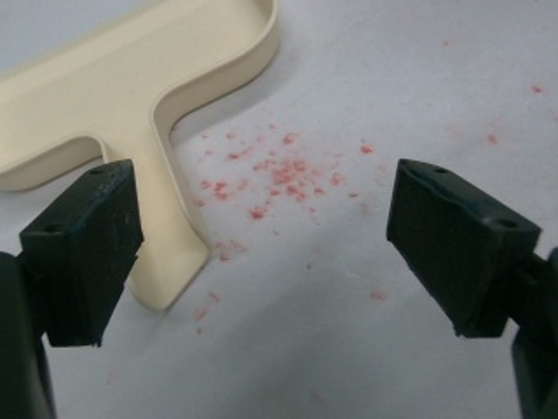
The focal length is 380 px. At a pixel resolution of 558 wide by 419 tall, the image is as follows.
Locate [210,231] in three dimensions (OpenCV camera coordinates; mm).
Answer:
(-28, 9, 150)

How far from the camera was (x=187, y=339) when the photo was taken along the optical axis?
13.2cm

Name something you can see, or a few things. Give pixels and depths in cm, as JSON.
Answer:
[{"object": "dustpan handle", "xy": [168, 254], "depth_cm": 14.7}]

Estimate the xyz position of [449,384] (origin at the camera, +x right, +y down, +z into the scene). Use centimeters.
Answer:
(5.0, 5.2, 11.6)

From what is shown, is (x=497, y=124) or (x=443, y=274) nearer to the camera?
(x=443, y=274)

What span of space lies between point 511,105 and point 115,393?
182mm

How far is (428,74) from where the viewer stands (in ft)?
0.549

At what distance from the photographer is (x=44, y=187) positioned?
17.5cm

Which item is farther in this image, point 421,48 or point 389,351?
point 421,48

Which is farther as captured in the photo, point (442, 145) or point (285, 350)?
point (442, 145)

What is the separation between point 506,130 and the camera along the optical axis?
150 mm

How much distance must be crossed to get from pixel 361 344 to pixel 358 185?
0.058 meters

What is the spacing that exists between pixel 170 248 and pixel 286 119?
7.5 centimetres

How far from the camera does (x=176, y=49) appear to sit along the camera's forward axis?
20.1 cm

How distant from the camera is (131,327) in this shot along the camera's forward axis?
137 mm

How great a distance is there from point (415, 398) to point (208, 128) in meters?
0.132

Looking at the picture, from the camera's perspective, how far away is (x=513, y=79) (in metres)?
0.159

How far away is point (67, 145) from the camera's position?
0.527 ft
